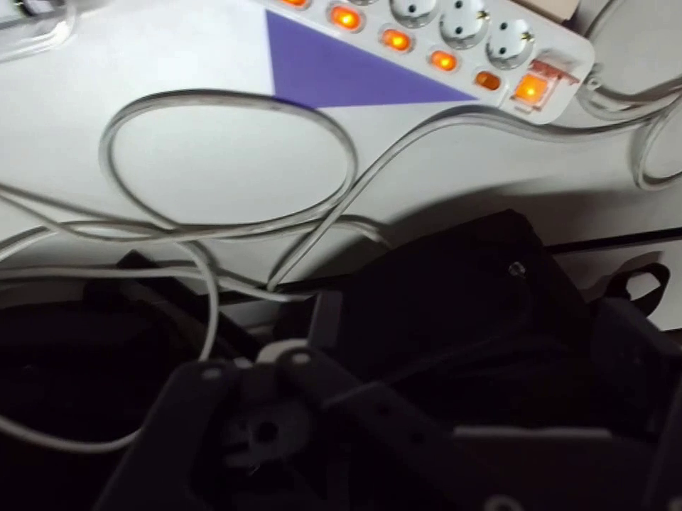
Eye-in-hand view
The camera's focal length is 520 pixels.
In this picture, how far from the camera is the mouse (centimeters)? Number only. not in the image
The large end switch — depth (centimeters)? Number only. 42.2
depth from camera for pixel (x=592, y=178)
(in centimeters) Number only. 52.7
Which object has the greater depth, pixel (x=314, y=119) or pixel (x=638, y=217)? pixel (x=638, y=217)
